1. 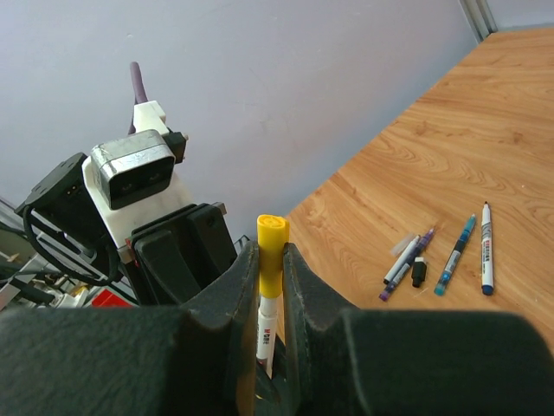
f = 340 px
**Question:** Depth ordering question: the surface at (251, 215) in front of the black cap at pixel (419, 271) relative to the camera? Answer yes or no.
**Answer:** no

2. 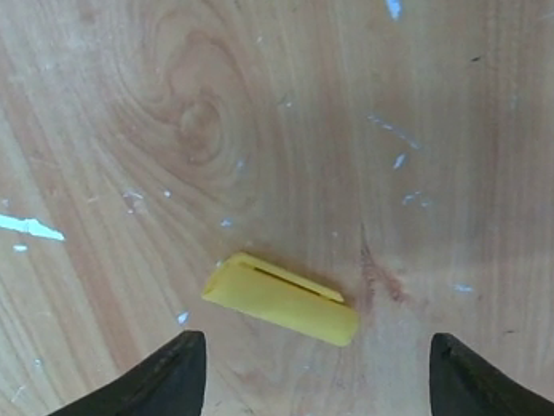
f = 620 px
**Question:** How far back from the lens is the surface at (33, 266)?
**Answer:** Roughly 16.5 centimetres from the viewpoint.

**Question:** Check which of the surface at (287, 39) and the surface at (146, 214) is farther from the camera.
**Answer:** The surface at (146, 214), by depth.

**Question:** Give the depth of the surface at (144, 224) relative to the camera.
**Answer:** I'd estimate 15.8 centimetres.

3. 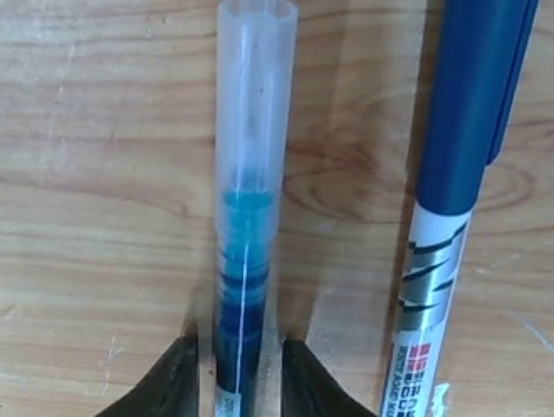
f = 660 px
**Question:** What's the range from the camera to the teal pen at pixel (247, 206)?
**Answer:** About 11.2 centimetres.

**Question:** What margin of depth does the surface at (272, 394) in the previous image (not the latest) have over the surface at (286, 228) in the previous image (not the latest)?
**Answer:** It's 3.4 centimetres farther away.

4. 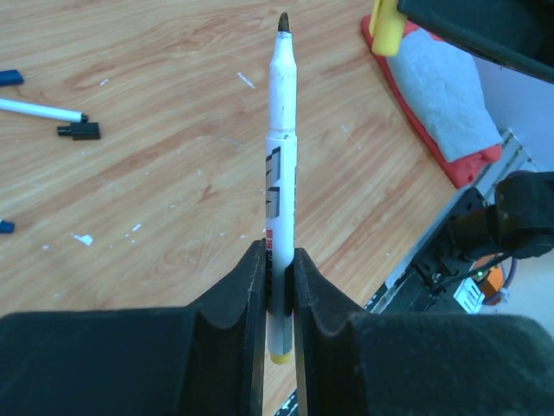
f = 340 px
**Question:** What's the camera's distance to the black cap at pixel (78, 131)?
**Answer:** I'd say 29.7 centimetres.

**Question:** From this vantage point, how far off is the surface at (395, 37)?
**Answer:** Roughly 13.4 centimetres from the viewpoint.

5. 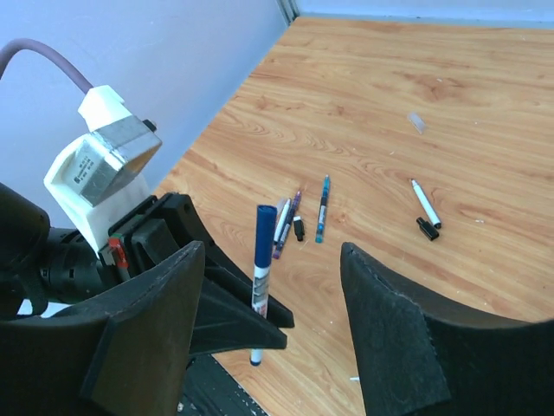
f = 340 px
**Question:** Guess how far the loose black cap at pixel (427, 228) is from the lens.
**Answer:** Looks like 44.0 centimetres.

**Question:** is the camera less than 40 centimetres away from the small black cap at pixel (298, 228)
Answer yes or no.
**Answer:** no

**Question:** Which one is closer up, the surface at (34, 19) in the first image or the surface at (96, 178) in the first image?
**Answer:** Should be the surface at (96, 178) in the first image.

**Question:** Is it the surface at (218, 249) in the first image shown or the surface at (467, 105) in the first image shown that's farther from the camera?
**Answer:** That's the surface at (467, 105) in the first image shown.

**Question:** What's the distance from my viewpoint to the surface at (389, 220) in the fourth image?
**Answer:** Estimated at 43.8 centimetres.

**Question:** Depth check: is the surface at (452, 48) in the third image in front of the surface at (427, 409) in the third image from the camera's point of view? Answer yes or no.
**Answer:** yes

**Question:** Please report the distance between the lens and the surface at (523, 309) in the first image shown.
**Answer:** That's 32.5 centimetres.

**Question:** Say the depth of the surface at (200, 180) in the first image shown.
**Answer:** The depth is 75.8 centimetres.

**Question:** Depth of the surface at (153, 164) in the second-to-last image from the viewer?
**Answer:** Approximately 32.8 centimetres.

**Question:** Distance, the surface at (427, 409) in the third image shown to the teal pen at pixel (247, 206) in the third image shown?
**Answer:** Straight line: 8.3 centimetres.

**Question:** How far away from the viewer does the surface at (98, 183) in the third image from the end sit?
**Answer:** Estimated at 12.3 centimetres.

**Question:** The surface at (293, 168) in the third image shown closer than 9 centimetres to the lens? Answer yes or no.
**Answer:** no

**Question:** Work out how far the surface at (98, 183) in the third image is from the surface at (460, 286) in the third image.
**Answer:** Around 7.7 centimetres.

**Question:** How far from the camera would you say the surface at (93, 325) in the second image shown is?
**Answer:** Its depth is about 17.6 centimetres.

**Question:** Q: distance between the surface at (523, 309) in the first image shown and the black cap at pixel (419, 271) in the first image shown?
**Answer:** Around 11.5 centimetres.

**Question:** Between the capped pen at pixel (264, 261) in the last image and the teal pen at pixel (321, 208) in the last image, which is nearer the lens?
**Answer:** The capped pen, by the look of it.

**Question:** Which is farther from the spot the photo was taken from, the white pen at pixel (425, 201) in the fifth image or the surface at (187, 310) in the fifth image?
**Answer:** The white pen at pixel (425, 201) in the fifth image is more distant.

